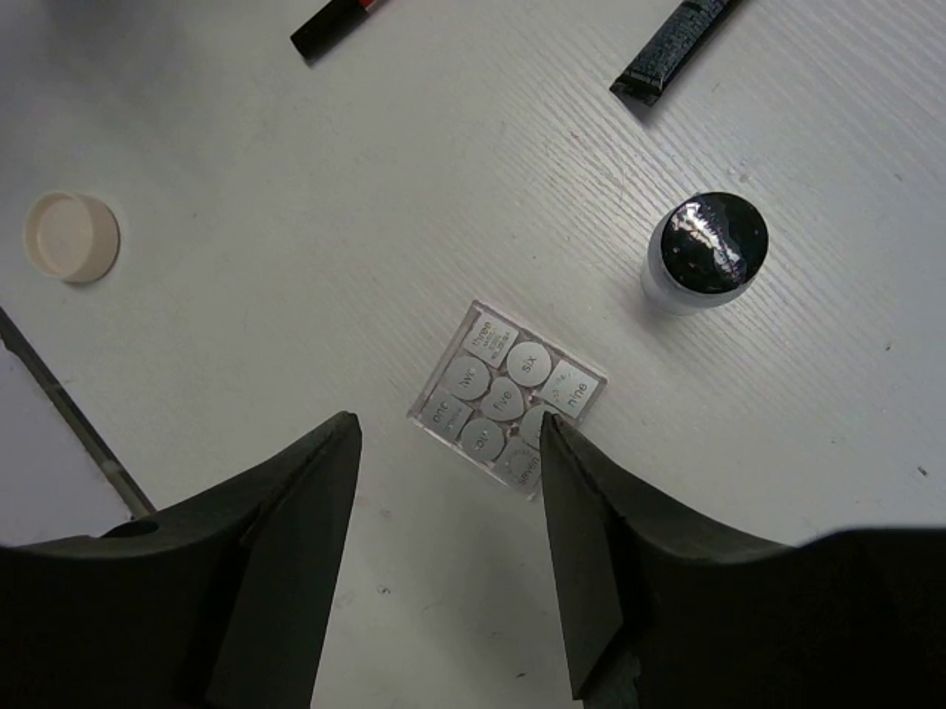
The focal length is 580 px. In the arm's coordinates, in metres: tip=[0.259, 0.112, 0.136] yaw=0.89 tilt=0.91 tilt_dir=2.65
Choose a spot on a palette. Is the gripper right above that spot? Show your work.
Palette: pixel (500, 375)
Where the gripper would land: (519, 400)
Error right in the picture ~ -0.009 m
Error up in the picture ~ 0.011 m
Picture right, in the arm's axes = (cos(yaw), sin(yaw)) = (cos(0.89), sin(0.89)) = (0.629, 0.777)
Picture up, in the arm's axes = (-sin(yaw), cos(yaw)) = (-0.777, 0.629)
Move = error right * picture right + error up * picture up = -0.009 * (0.629, 0.777) + 0.011 * (-0.777, 0.629) = (-0.014, 0.000) m
Goal = tip + move = (0.259, 0.112) + (-0.014, 0.000) = (0.245, 0.112) m
Length of the move = sqrt((-0.014)**2 + 0.000**2) = 0.014 m
Lined up (within 0.02 m)? 0.014 < 0.02, so yes
